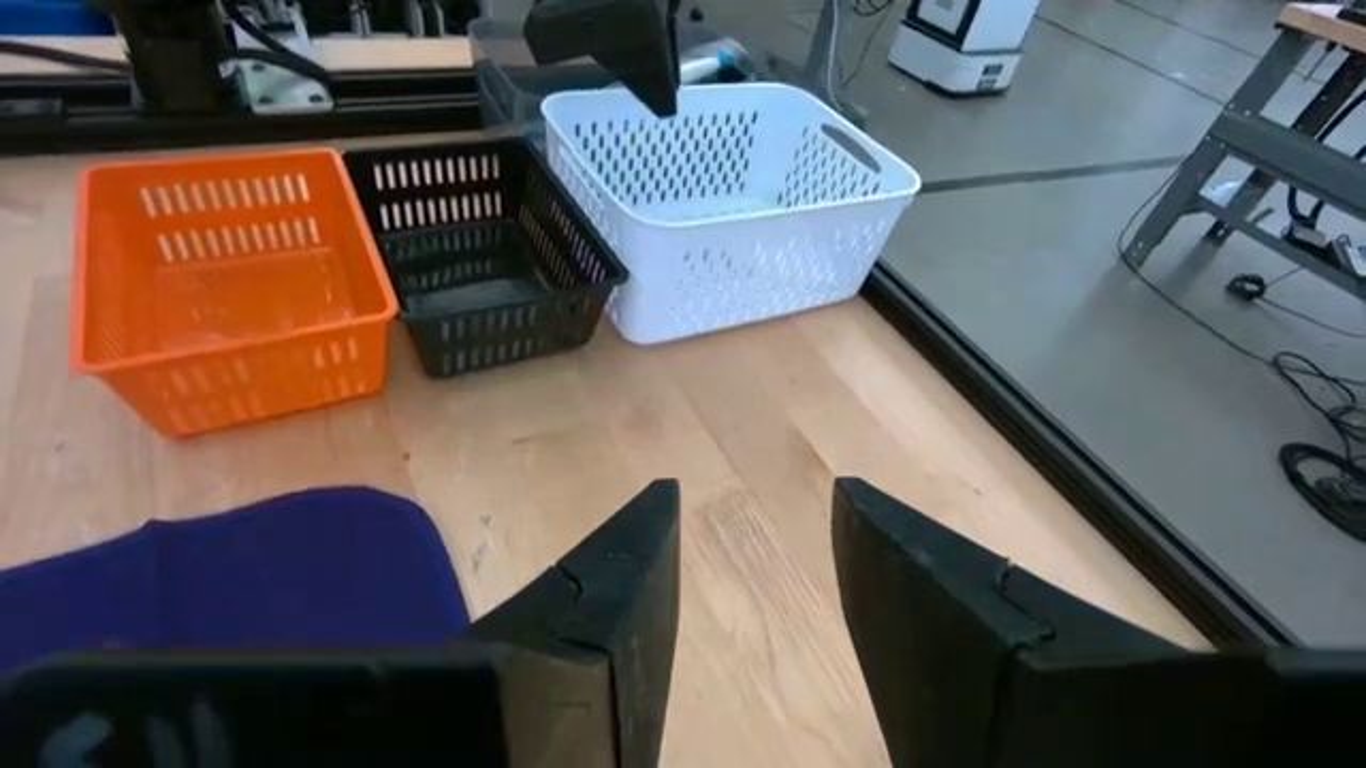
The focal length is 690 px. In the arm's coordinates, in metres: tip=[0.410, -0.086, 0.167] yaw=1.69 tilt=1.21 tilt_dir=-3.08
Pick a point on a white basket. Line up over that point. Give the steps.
White basket: pixel (741, 195)
Going straight down, the gripper lands: below the picture
Offset right in the picture: about 0.050 m
Offset up in the picture: about 0.410 m
Picture right, in the arm's axes = (cos(yaw), sin(yaw)) = (cos(1.69), sin(1.69)) = (-0.119, 0.993)
Picture up, in the arm's axes = (-sin(yaw), cos(yaw)) = (-0.993, -0.119)
Move = offset right * picture right + offset up * picture up = 0.050 * (-0.119, 0.993) + 0.410 * (-0.993, -0.119) = (-0.413, 0.001) m
Target = tip + move = (0.410, -0.086) + (-0.413, 0.001) = (-0.003, -0.085) m
Length of the move = sqrt((-0.413)^2 + 0.001^2) = 0.413 m
Lined up before moving (within 0.02 m)? 0.413 >= 0.02, so no
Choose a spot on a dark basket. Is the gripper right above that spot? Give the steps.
Dark basket: pixel (504, 267)
Going straight down, the gripper lands: below the picture
Offset right in the picture: about -0.101 m
Offset up in the picture: about 0.292 m
Picture right, in the arm's axes = (cos(yaw), sin(yaw)) = (cos(1.69), sin(1.69)) = (-0.119, 0.993)
Picture up, in the arm's axes = (-sin(yaw), cos(yaw)) = (-0.993, -0.119)
Move = offset right * picture right + offset up * picture up = -0.101 * (-0.119, 0.993) + 0.292 * (-0.993, -0.119) = (-0.278, -0.135) m
Target = tip + move = (0.410, -0.086) + (-0.278, -0.135) = (0.132, -0.221) m
Length of the move = sqrt((-0.278)^2 + (-0.135)^2) = 0.309 m
Lined up (within 0.02 m)? 0.309 >= 0.02, so no
